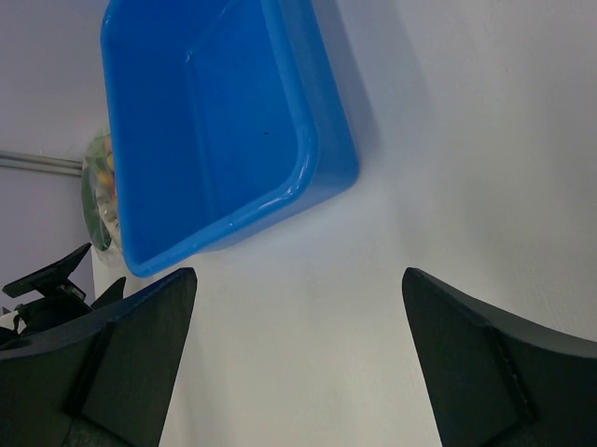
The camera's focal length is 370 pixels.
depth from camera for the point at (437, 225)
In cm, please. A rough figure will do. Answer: 33 cm
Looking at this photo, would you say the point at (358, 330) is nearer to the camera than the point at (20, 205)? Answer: Yes
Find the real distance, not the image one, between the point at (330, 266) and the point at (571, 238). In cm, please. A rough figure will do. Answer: 22 cm
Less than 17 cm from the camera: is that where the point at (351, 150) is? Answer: No
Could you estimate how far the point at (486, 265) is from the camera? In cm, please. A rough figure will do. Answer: 30 cm
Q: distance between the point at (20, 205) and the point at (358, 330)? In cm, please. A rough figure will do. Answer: 81 cm
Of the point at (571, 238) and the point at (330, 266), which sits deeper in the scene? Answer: The point at (330, 266)
